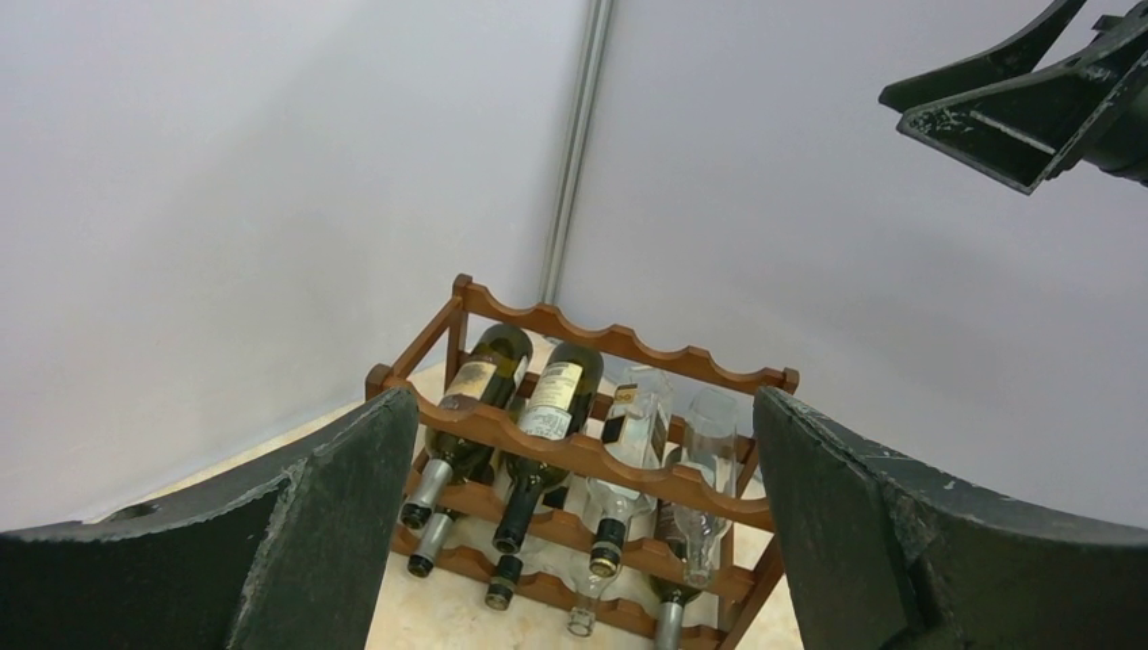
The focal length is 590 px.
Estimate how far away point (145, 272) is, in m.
0.599
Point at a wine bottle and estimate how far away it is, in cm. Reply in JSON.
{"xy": [635, 429], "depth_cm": 67.5}
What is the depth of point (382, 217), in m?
0.803
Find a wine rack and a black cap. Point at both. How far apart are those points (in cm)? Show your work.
Wine rack: at (743, 585), depth ~ 58.6 cm
Black cap: at (611, 528), depth ~ 59.6 cm
Gap across the image ~ 14.4 cm
Depth gap = 59.6 - 58.6 = 1.0 cm
Distance = sqrt(gap across the image**2 + depth gap**2) = sqrt(14.4**2 + 1.0**2) = 14.4 cm
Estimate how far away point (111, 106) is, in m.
0.515
